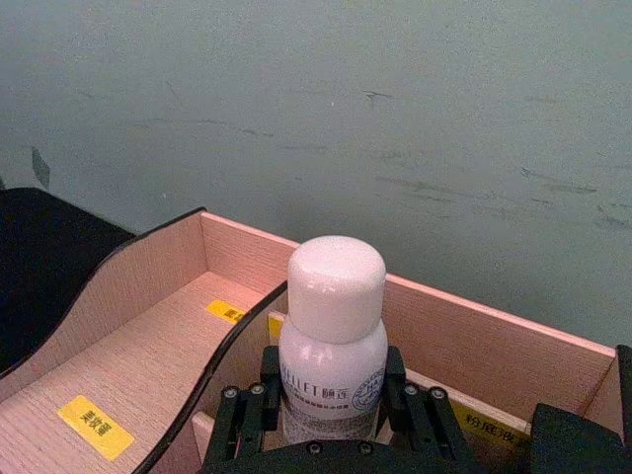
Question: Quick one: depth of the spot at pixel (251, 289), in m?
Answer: about 0.304m

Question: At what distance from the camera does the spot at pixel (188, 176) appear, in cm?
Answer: about 43.7cm

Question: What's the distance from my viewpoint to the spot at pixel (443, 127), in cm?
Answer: about 25.5cm

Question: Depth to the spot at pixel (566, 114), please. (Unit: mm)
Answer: about 214mm

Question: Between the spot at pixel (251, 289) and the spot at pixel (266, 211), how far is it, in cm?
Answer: about 10.6cm

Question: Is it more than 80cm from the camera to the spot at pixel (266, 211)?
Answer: no

